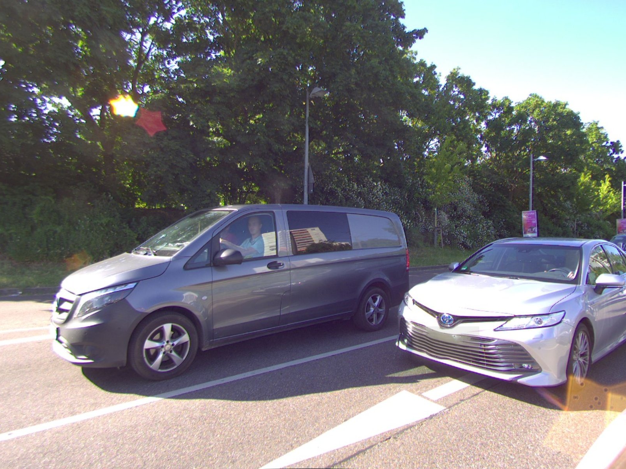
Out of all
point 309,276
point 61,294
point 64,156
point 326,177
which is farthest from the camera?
point 326,177

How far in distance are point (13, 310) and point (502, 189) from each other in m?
32.5

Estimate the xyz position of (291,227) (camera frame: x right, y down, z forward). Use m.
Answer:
(-0.27, -0.09, 5.03)

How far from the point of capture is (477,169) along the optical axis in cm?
2998

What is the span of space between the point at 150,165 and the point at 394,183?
16.6 meters

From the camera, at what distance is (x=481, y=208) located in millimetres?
29115

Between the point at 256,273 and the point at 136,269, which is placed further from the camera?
the point at 256,273

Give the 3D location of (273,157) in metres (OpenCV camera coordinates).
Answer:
(-1.67, -3.14, 16.37)

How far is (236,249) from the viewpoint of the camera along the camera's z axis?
4842 mm

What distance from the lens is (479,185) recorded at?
29284mm

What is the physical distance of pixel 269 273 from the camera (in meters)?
4.72

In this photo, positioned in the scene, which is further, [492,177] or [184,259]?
[492,177]

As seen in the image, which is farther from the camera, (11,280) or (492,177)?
(492,177)

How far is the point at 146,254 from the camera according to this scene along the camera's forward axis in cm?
417

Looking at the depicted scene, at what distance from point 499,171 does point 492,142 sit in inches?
142

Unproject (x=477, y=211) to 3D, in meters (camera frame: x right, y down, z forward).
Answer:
(11.60, -1.59, 27.38)

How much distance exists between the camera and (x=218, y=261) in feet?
14.0

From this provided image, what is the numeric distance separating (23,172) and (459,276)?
54.6 feet

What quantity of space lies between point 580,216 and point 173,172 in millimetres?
43257

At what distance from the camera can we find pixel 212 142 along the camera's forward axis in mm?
12912

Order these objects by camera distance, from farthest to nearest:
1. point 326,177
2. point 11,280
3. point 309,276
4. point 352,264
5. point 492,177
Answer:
point 492,177 > point 326,177 > point 11,280 > point 352,264 > point 309,276

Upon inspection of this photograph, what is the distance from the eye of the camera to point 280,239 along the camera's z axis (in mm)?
4851

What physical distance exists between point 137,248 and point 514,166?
2929 cm
